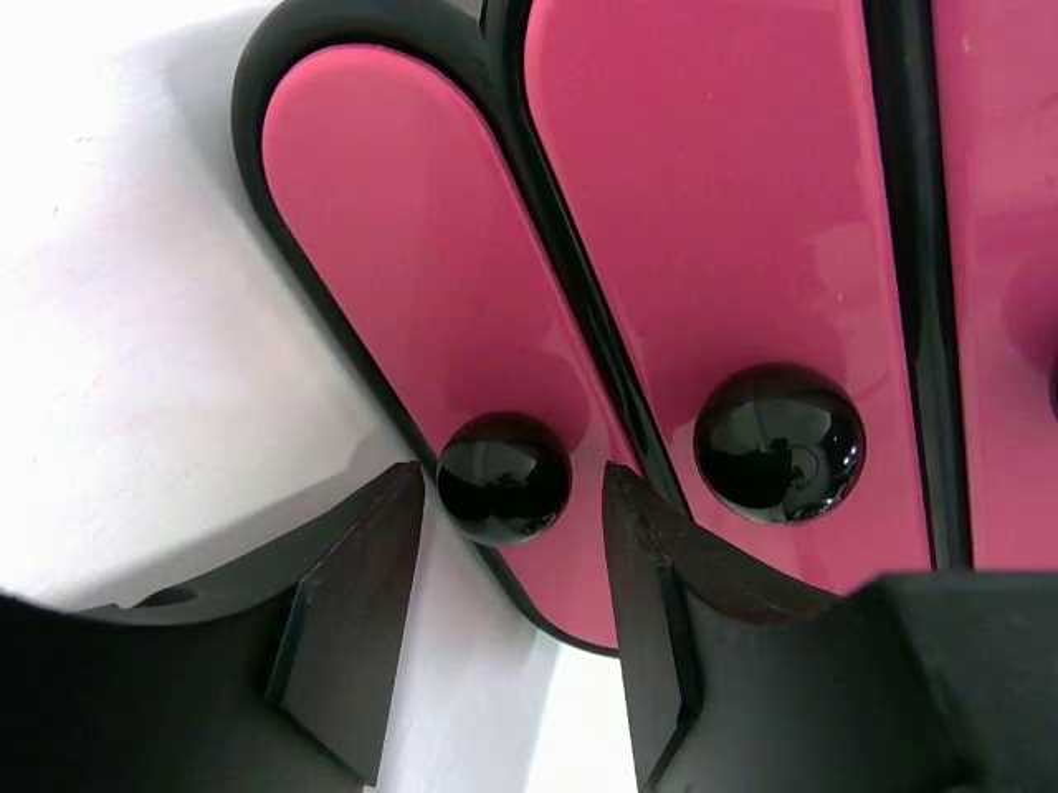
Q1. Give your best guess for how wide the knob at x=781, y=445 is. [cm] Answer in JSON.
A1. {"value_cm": 2.9}

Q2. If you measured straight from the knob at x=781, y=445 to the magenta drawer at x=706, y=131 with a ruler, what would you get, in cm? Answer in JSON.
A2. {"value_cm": 5.4}

